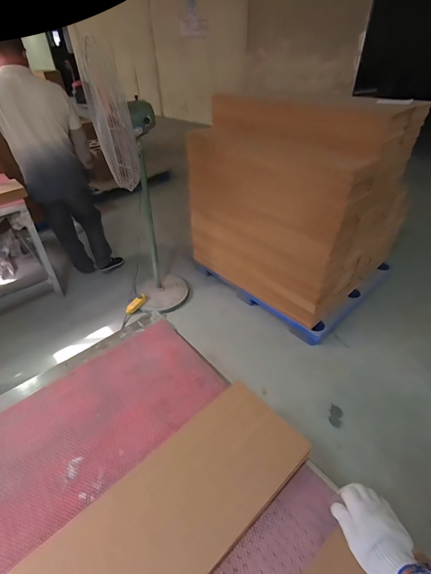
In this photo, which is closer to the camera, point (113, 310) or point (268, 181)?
point (268, 181)

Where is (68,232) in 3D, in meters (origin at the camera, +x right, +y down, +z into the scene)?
(-1.062, -0.398, 2.149)

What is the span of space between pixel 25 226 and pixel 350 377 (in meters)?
2.116

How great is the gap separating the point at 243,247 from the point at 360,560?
1459 millimetres

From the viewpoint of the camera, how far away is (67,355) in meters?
1.690

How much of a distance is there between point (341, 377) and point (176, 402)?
1.326 meters

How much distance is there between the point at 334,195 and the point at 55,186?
168.9 centimetres

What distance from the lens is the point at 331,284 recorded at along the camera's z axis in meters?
1.631

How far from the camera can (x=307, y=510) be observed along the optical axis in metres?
0.555

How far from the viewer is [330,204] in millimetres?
1293

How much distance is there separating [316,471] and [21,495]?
0.588 m

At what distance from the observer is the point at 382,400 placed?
165.6 cm

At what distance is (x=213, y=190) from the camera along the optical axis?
66.80 inches

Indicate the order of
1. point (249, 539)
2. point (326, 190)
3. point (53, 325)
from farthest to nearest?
point (53, 325), point (326, 190), point (249, 539)

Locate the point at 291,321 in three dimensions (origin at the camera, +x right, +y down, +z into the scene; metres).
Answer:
(0.469, 0.214, 1.839)

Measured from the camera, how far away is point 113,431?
0.675m

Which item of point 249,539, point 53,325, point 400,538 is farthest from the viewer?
point 53,325

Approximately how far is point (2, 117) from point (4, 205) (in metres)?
0.455

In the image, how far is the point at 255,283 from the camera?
6.128 ft

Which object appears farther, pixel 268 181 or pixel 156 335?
pixel 268 181

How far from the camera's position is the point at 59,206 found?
6.646 feet

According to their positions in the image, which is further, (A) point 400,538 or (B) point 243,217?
(B) point 243,217

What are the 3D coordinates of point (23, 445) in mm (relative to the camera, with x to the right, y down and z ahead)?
(-425, 352, 657)
